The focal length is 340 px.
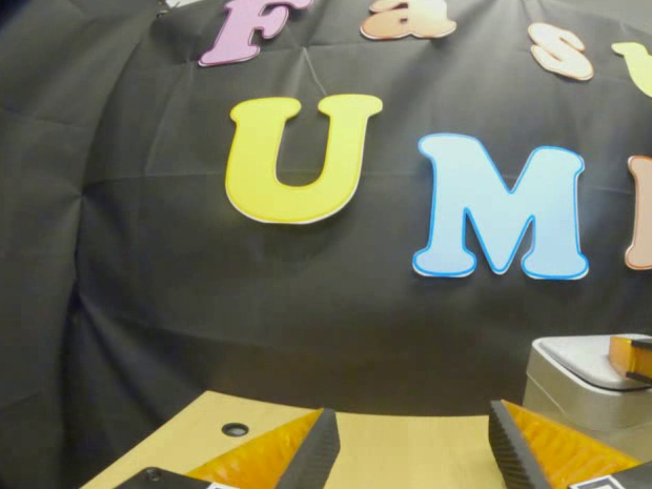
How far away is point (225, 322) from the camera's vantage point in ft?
2.394

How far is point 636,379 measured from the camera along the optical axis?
17.5 cm

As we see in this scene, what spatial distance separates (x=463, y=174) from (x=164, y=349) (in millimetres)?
856

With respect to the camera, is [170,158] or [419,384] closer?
[419,384]

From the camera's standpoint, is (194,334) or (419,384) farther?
(194,334)

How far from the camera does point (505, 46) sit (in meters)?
0.661

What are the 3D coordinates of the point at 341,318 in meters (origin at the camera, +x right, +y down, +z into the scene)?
(0.028, 0.173, 0.685)

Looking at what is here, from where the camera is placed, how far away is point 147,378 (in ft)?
2.526

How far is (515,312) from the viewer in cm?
61.9

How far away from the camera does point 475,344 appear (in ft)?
2.073

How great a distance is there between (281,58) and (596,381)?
3.167 feet

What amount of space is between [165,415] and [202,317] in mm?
385

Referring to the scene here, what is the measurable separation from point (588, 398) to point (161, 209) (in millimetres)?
909

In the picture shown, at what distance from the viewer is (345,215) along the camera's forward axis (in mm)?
696

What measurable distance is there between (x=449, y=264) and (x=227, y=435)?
61.7 centimetres

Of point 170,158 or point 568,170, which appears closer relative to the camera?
point 568,170

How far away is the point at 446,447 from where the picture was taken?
0.519m

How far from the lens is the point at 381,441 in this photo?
56.6 centimetres

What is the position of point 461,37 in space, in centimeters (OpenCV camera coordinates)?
(31.0, -63.6, 68.2)

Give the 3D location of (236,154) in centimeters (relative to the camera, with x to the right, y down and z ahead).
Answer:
(-21.7, -23.6, 74.4)

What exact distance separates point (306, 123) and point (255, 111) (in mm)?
139
